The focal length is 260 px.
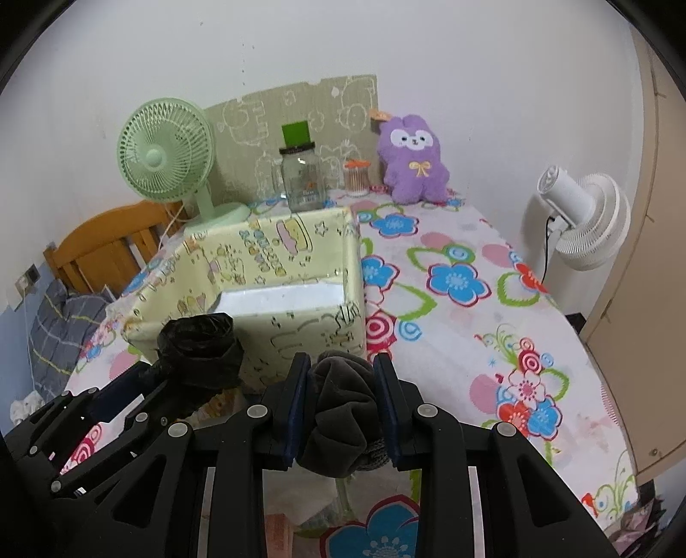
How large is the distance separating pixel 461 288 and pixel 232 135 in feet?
2.006

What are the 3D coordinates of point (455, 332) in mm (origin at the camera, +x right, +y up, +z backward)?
(115, -38, -245)

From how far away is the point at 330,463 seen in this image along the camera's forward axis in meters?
0.085

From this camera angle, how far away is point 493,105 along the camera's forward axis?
0.456 m

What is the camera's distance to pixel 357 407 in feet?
0.299

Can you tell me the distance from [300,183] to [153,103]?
0.339 metres

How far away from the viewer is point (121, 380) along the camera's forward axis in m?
0.115

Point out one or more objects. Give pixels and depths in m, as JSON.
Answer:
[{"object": "purple plush rabbit", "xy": [414, 159], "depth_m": 0.461}, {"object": "white flower-print cloth", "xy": [455, 274], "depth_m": 0.314}]

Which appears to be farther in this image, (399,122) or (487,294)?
(399,122)

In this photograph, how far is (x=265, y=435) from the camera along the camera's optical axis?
68 millimetres

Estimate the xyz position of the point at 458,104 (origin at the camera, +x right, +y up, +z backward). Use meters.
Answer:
(0.284, 0.458, -0.470)

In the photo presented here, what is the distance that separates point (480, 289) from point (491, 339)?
7.8 cm

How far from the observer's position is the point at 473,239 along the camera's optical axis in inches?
14.73

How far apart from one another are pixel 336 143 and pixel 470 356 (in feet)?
1.802

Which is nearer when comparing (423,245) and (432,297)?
(432,297)

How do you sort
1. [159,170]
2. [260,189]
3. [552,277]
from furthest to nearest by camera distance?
[552,277] → [260,189] → [159,170]

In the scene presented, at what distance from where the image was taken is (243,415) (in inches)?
2.77

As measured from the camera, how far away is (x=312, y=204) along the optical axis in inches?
19.88
